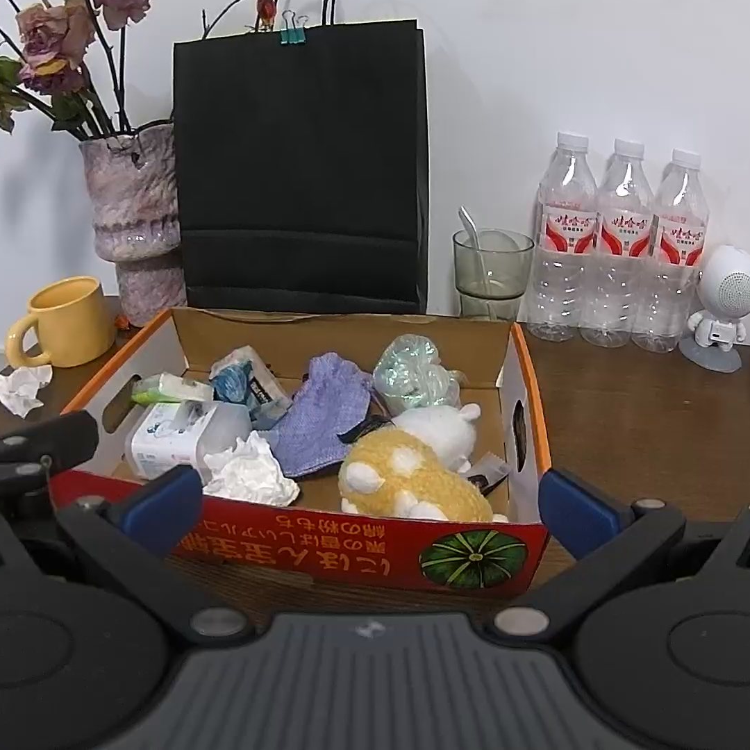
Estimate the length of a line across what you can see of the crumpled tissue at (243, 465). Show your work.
Actual span ≈ 5.6 cm
Endpoints: (203, 459), (283, 471)
Apparent span = √((283 - 203)² + (471 - 459)²) = 81 px
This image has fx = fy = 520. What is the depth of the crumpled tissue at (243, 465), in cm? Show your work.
Distance = focal length · actual span / apparent span = 520 · 5.6 / 81 = 36.0 cm
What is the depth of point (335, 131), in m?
0.437
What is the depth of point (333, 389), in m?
0.418
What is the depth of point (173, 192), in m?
0.535
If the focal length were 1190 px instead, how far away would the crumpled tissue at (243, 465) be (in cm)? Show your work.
Distance = focal length · actual span / apparent span = 1190 · 5.6 / 81 = 82.3 cm
